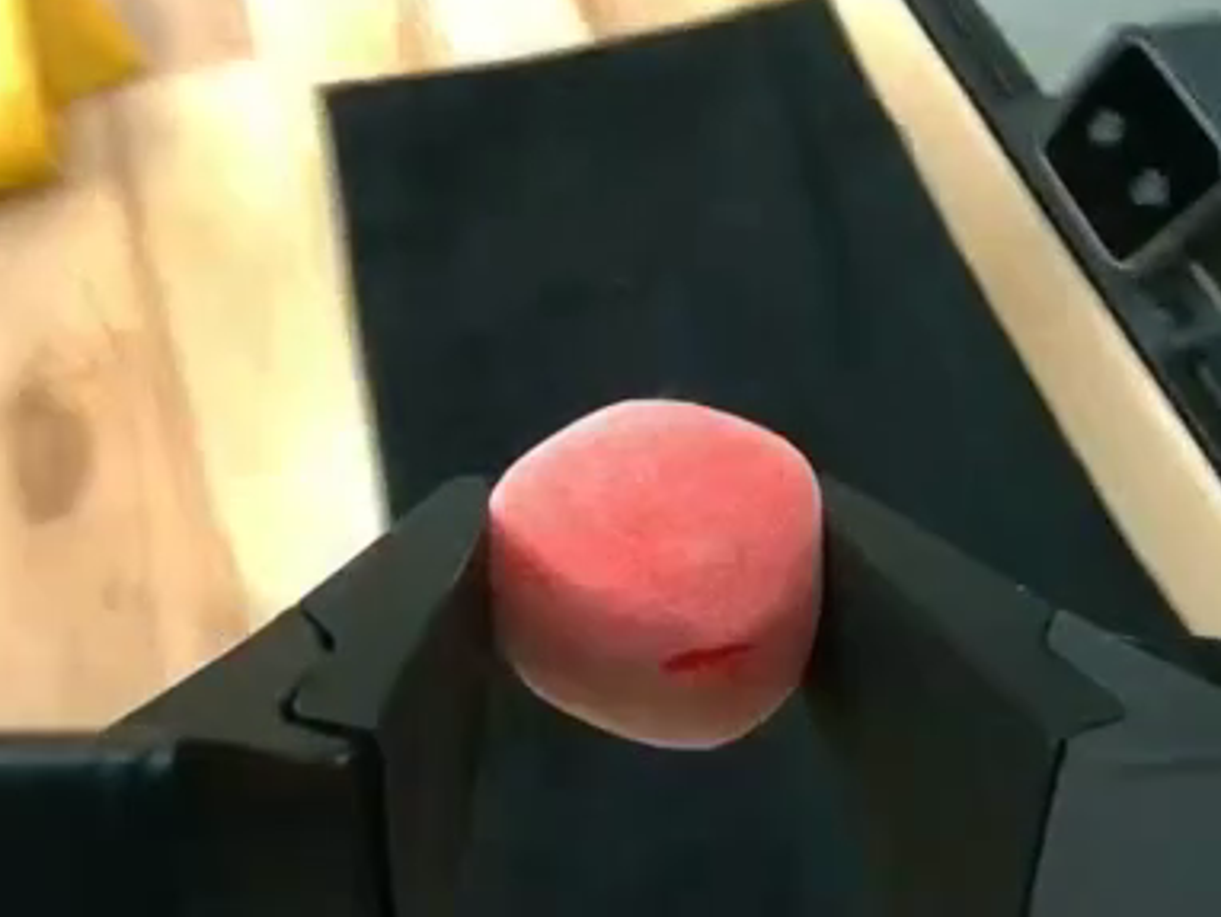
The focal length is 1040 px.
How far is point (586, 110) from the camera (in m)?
0.27
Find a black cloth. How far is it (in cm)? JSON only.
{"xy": [644, 228], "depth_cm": 25.4}
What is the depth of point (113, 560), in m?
0.22
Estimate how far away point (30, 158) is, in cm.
25.2
